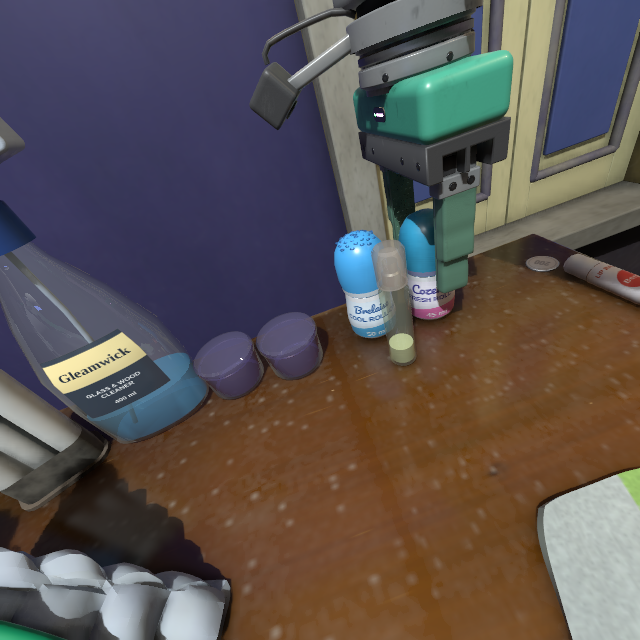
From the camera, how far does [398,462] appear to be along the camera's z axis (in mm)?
186

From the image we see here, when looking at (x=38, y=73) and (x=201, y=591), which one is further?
(x=38, y=73)

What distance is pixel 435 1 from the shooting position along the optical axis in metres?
0.14

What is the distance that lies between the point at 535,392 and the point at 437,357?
66 millimetres

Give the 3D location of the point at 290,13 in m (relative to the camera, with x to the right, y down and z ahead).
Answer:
(-0.036, -0.377, 0.370)

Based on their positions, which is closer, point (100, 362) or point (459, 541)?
point (459, 541)

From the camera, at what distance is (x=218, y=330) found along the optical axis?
0.60 meters

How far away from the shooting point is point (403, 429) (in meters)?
0.20

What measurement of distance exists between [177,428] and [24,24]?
1.529 ft

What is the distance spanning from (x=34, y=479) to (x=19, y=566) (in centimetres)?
14.0

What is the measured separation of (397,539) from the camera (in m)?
0.16

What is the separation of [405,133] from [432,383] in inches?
6.46

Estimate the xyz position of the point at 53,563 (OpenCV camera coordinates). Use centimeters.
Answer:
(-11.5, 10.5, 13.0)

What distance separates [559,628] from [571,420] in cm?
10.1

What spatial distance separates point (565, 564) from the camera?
0.13 meters

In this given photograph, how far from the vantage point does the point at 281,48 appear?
0.39 meters

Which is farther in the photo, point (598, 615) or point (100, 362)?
point (100, 362)

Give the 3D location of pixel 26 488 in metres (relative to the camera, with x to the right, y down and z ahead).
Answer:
(-0.220, 0.126, 0.226)

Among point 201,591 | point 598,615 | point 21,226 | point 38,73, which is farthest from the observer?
point 38,73

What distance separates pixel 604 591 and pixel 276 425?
0.19m

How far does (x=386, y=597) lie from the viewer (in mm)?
142

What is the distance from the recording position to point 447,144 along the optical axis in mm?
152

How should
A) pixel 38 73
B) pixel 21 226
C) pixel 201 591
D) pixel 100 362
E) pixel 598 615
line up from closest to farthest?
1. pixel 598 615
2. pixel 201 591
3. pixel 21 226
4. pixel 100 362
5. pixel 38 73
